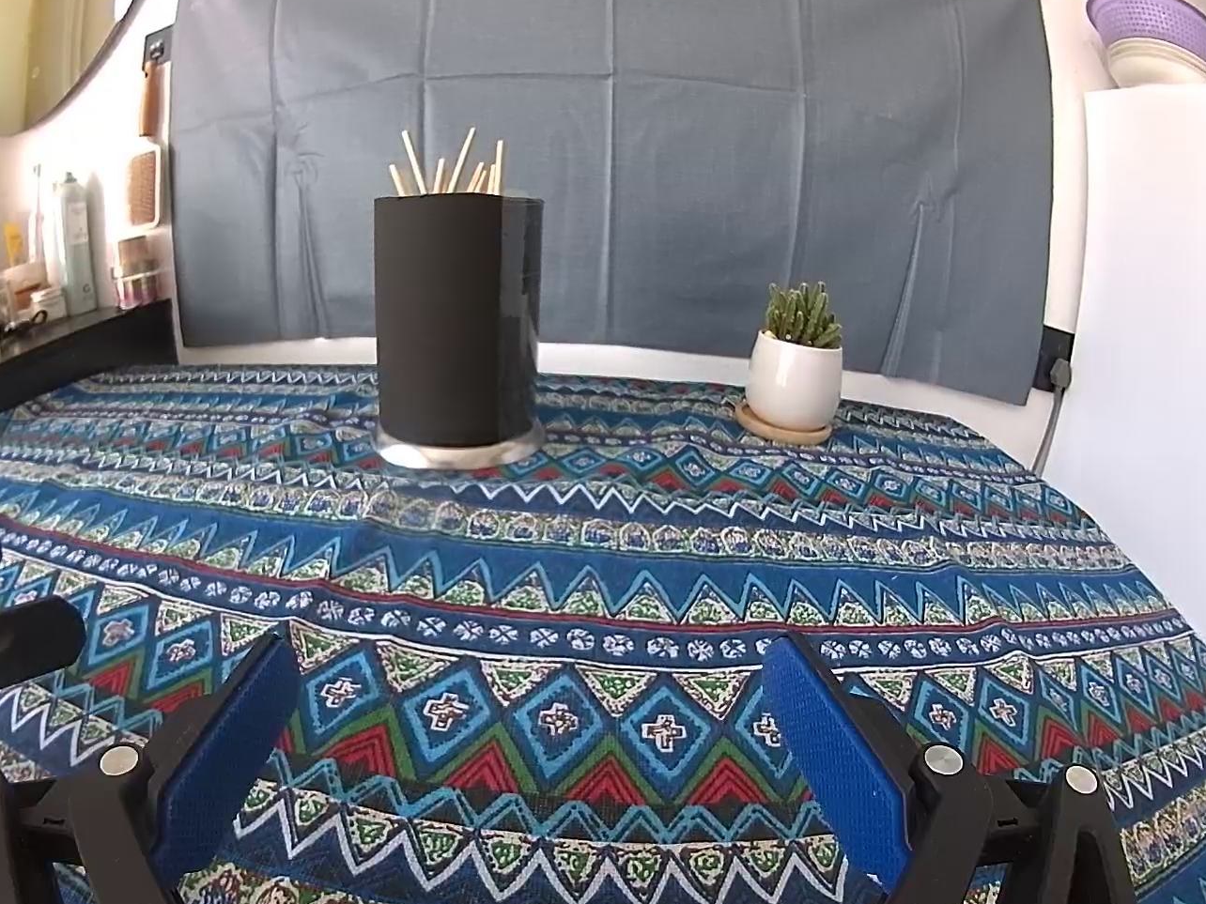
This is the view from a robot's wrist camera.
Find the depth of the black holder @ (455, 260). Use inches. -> 12.0 in
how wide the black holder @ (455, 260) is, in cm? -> 10.0 cm
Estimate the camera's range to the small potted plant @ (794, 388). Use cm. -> 39.7 cm
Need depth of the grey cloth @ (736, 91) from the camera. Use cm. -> 48.6 cm
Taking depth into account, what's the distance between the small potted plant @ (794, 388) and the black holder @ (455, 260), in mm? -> 264 mm
